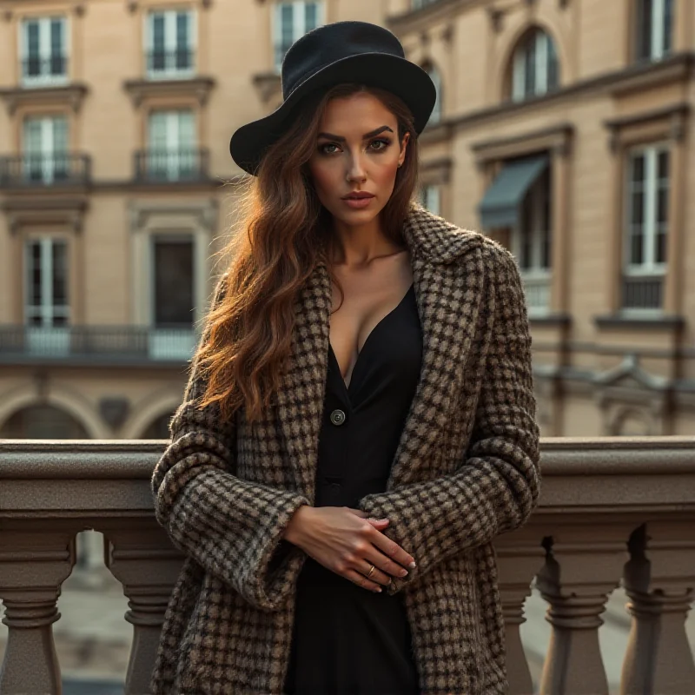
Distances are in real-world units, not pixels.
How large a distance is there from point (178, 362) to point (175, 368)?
15 centimetres

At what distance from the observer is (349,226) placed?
226 centimetres

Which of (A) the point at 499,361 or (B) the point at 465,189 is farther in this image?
(B) the point at 465,189

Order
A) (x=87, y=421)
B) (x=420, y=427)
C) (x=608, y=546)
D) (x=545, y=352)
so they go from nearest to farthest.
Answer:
(x=420, y=427) < (x=608, y=546) < (x=545, y=352) < (x=87, y=421)

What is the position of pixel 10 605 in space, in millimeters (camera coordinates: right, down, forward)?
(-843, 647, 2354)

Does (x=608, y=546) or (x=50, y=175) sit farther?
(x=50, y=175)

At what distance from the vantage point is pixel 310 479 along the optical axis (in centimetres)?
204

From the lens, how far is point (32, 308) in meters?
22.7

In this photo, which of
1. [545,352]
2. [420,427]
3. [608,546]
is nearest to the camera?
[420,427]

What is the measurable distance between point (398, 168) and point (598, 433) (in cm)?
1283

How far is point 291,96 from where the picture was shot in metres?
2.06

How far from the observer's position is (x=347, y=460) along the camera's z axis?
2.08 metres

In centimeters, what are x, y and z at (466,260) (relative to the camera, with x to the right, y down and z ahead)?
(27, -20, 213)

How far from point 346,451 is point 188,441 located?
0.35 metres

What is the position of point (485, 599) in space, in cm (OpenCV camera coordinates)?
(32, 59, 219)

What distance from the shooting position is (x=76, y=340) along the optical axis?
21.9 meters

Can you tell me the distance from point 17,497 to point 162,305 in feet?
68.7

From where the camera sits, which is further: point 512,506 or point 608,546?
point 608,546

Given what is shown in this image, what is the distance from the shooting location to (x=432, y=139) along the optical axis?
1848 cm

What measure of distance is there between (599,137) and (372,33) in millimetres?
13071

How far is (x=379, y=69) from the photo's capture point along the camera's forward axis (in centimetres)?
207

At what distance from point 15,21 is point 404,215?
23114 mm

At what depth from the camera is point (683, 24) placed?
1248 cm
